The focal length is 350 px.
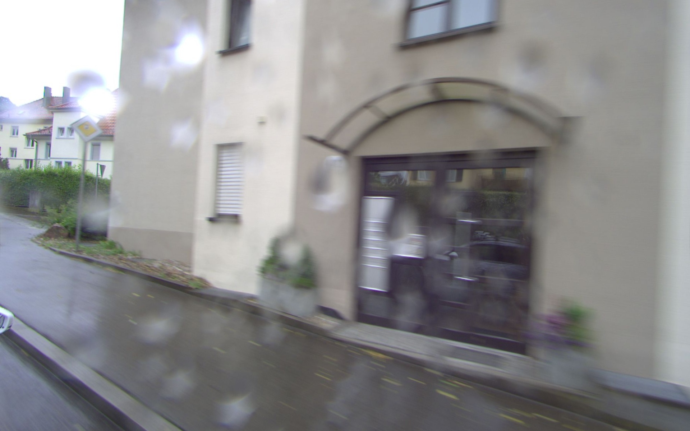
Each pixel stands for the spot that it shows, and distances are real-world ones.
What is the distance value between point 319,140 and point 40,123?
56276 mm

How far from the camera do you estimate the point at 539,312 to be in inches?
146

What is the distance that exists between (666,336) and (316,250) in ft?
12.5

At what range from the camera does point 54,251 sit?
24.8 ft

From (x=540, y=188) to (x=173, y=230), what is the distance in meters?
6.58

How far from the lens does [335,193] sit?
4885mm

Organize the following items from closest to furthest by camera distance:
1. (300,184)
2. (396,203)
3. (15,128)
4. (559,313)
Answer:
(559,313) → (396,203) → (300,184) → (15,128)

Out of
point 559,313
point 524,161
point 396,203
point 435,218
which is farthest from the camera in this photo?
point 396,203

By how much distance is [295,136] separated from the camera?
5.25 metres

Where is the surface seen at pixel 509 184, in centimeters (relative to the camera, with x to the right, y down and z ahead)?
(308, -75, 672)

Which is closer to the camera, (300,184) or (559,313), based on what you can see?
(559,313)

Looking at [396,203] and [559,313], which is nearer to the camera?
[559,313]

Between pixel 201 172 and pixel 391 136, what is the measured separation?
11.5 ft

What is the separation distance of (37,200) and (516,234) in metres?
23.5

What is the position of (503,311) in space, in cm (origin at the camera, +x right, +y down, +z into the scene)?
(298, 159, 673)

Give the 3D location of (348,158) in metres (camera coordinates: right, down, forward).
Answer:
(0.03, -0.86, 4.78)

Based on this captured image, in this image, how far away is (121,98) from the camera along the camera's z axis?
326 inches

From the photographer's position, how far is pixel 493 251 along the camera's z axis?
367 inches

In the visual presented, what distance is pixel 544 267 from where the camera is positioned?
366 cm

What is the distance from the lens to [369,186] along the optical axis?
4756mm

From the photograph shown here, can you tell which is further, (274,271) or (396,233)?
(274,271)

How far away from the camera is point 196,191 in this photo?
694 cm

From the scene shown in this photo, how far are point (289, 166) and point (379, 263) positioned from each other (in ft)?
6.49
